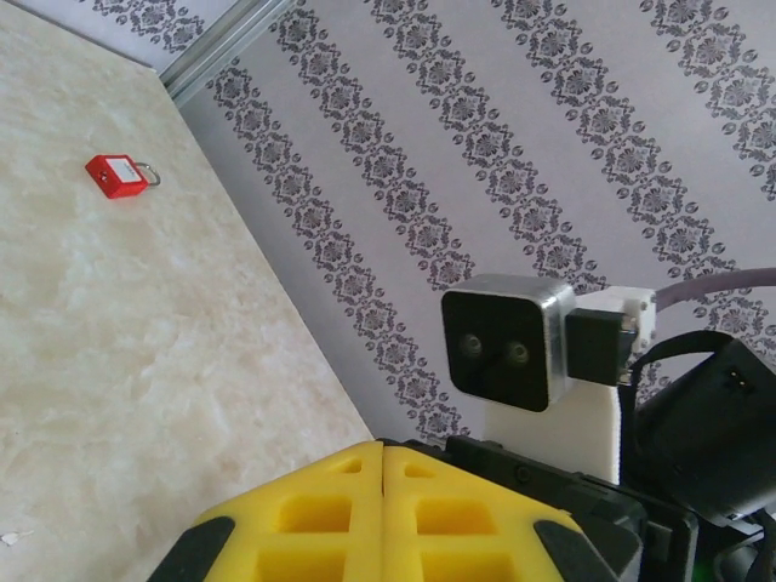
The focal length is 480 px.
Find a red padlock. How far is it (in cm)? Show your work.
Location: (117, 175)
Opposite edges: (123, 155), (123, 197)
Size in pixels = 197 - 155 = 42 px
True size ~ 4.4 cm
Distance from the camera = focal length * true size / size in pixels = 480 * 4.4 / 42 = 50.3 cm
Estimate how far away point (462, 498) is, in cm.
7.2
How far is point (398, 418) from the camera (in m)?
0.716
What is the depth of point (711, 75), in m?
0.564
